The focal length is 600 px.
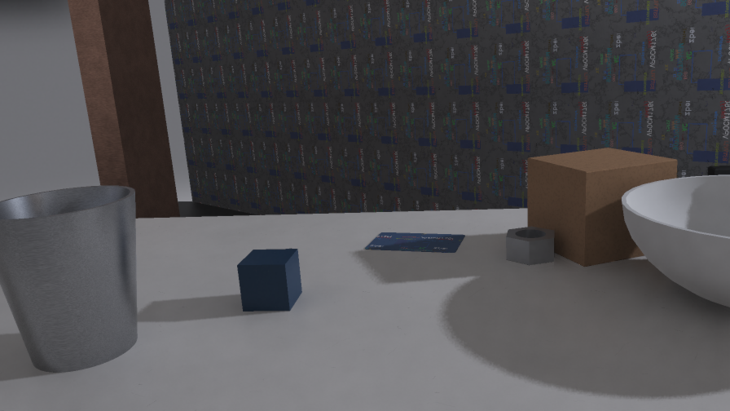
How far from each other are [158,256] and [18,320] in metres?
0.225

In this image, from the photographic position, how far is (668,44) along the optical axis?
239.9 cm

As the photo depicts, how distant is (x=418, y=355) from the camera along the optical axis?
35.3cm

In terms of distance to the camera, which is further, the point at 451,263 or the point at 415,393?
the point at 451,263

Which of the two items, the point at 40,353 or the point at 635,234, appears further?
the point at 635,234

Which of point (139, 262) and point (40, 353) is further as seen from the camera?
point (139, 262)

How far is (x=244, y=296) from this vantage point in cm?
43.2

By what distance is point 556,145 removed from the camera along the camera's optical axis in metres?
2.824

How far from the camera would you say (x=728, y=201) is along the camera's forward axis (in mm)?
474

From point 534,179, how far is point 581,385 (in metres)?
0.249

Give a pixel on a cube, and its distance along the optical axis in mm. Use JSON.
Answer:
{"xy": [270, 280], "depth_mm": 426}

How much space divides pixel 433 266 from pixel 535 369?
18.0cm

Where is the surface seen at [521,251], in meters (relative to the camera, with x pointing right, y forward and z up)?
(0.128, 0.490, -0.038)

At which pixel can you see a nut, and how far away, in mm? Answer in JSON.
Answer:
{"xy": [530, 246], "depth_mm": 483}

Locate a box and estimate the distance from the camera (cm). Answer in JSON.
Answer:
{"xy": [590, 200], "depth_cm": 46.2}

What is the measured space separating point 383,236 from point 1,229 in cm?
34.4

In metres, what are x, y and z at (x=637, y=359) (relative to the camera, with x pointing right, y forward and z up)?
(0.152, 0.332, -0.086)

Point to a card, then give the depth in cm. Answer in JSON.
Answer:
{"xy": [416, 242], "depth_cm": 56.5}

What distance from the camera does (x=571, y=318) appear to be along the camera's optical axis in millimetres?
387

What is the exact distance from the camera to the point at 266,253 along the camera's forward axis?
45.0cm

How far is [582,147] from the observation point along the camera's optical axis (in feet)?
8.985
